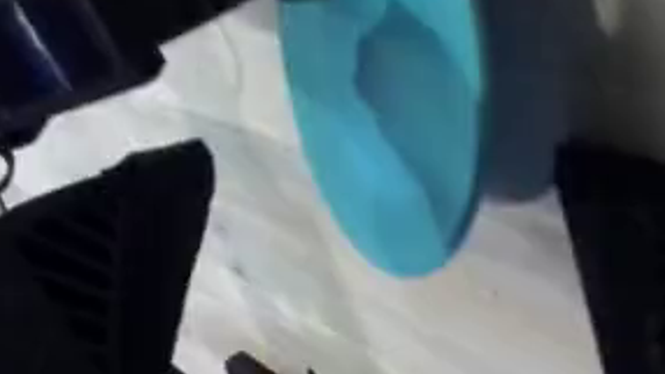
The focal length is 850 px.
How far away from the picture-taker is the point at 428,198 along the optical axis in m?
0.214

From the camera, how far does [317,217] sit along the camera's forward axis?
1.092 feet

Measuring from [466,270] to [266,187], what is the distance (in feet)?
0.378

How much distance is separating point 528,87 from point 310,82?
0.255 feet

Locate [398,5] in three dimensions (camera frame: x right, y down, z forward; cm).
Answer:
(1.7, -4.5, 20.8)

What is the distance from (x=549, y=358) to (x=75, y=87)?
155 mm

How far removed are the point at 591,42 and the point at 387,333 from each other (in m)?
0.176

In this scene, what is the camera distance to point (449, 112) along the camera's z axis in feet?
0.650

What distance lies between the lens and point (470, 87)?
0.602 feet

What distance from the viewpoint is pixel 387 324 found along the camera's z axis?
12.97 inches

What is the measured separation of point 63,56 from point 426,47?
0.286 ft

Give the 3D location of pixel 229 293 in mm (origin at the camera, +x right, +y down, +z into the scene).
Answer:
(-54, 55, 459)

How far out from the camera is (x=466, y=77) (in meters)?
0.186

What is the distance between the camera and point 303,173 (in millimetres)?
325

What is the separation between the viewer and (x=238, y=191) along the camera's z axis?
383 millimetres

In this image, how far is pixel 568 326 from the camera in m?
0.242

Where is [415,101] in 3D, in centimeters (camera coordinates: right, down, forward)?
(2.1, -2.2, 21.4)
